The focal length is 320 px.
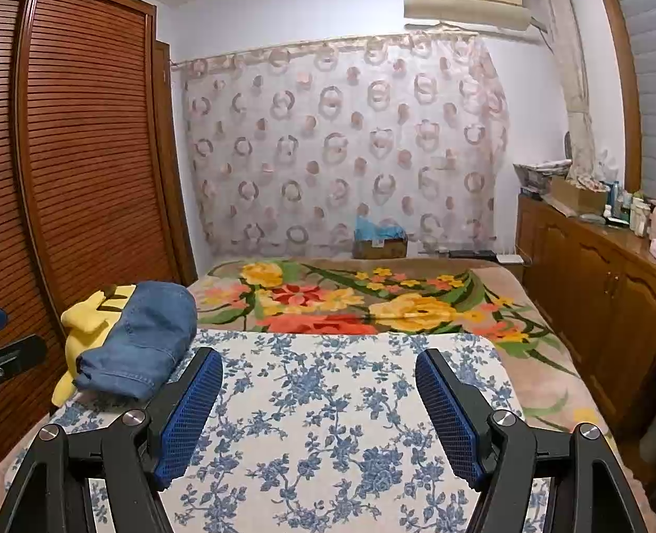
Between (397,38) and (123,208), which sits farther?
(397,38)

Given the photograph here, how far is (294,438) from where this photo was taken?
0.37m

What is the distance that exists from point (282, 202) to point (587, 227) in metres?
1.86

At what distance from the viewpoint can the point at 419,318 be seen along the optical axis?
1.08 metres

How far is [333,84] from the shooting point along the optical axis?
1.80 meters

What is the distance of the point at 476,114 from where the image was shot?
1719 mm

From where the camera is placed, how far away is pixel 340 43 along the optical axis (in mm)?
1699

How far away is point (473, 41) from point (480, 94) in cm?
36.4

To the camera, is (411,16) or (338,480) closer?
(338,480)

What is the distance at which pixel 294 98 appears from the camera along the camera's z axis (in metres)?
1.86

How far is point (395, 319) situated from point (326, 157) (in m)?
1.26

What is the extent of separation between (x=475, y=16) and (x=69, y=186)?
2.17 m

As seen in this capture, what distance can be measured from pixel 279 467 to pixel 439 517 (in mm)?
186

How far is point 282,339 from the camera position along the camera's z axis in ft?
1.92

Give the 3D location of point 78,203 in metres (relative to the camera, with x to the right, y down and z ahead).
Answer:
(-0.695, -0.174, 0.706)

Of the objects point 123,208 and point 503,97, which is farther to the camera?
point 503,97

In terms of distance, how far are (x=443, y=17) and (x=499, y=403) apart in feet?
6.73

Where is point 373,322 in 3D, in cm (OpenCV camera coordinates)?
(15.1, 18.7, 107.0)

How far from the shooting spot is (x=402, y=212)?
2.02 meters

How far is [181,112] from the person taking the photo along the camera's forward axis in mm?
1990

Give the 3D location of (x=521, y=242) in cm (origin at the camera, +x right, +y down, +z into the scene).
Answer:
(132.6, -15.5, 195.9)

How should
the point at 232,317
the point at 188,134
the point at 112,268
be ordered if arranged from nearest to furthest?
the point at 112,268 < the point at 232,317 < the point at 188,134

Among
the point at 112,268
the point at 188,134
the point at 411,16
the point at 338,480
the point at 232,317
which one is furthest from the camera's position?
the point at 188,134
